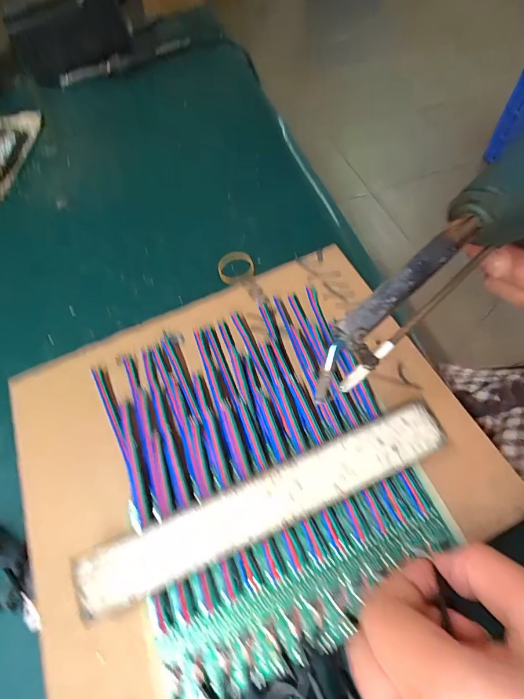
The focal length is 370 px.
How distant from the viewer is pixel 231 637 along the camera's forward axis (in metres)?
0.18

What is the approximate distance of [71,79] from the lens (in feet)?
1.59

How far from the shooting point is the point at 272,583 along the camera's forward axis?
7.29 inches

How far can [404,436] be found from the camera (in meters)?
0.19

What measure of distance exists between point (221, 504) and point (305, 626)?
0.227 ft

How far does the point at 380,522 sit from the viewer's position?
19.4 cm

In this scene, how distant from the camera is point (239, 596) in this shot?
18.4 cm

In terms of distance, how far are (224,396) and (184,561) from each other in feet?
0.30

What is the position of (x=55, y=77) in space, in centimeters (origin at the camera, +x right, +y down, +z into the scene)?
(-27.4, -36.1, 48.7)

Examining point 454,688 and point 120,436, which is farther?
point 120,436

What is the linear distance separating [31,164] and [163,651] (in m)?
0.49

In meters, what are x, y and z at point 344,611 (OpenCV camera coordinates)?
(0.040, 0.126, 0.177)

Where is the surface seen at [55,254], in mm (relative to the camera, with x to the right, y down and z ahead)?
(-207, -95, 367)

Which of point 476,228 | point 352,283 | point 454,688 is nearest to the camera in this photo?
point 454,688

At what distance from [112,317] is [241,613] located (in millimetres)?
246

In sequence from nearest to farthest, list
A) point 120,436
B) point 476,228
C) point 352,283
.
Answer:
point 476,228 → point 120,436 → point 352,283

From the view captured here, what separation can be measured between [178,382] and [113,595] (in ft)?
0.38

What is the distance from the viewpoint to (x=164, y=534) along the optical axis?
182mm

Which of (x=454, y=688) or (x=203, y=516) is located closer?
(x=454, y=688)

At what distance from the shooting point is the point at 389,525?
19.3 cm

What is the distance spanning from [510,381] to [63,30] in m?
0.64

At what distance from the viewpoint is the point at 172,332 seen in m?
0.27

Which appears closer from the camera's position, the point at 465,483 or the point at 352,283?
the point at 465,483
